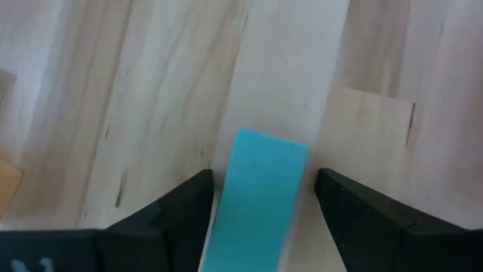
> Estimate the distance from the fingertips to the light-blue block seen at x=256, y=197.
36 mm
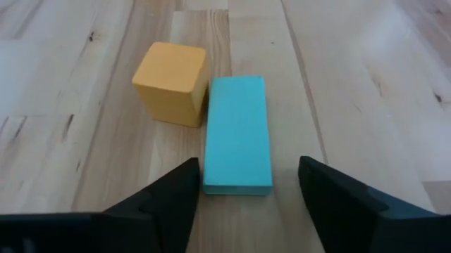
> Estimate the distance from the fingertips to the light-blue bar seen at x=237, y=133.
18 mm
